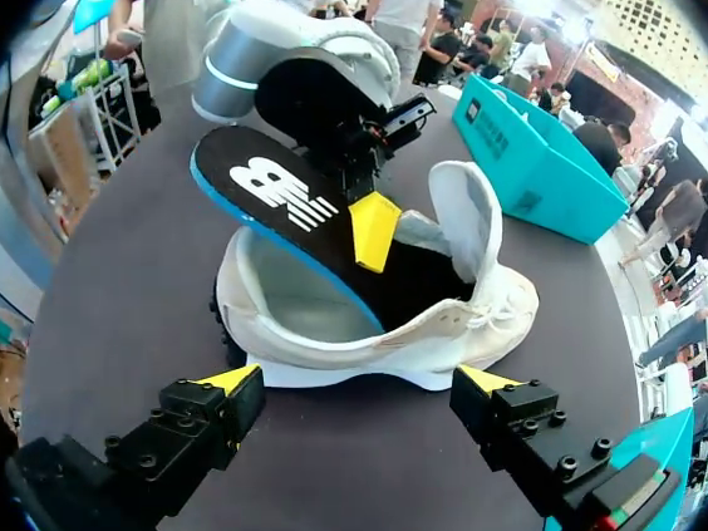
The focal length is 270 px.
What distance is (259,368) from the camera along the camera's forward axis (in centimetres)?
10.3

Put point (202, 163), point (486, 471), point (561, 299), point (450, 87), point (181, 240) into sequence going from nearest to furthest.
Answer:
1. point (202, 163)
2. point (486, 471)
3. point (181, 240)
4. point (561, 299)
5. point (450, 87)

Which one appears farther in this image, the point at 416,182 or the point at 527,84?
the point at 527,84

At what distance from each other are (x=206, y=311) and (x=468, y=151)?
533 millimetres

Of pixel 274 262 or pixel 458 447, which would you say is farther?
pixel 458 447

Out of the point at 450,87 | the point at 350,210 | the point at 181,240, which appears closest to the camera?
the point at 350,210

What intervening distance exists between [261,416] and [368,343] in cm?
12.2

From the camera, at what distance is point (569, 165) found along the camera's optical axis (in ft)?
0.885

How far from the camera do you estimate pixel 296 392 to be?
0.190 metres

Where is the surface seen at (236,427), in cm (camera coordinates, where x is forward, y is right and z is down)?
(7.5, -4.3, 5.7)

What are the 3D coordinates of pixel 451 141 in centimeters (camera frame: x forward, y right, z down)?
(48.2, 20.1, -26.1)

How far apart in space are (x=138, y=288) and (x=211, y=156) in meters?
0.206

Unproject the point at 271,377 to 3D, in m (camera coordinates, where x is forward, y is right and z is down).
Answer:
(0.175, -0.061, 0.082)

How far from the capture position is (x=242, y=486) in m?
0.136

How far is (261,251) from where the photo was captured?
139mm

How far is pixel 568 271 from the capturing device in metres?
0.340

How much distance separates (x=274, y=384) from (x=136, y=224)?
0.858 feet

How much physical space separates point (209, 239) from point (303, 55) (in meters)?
0.203

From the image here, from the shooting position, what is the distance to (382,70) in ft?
0.680

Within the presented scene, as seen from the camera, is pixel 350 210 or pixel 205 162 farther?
pixel 350 210

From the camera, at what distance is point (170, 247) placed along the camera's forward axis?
236 mm

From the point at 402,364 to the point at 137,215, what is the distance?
0.346 meters

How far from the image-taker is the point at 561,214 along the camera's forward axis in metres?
0.352
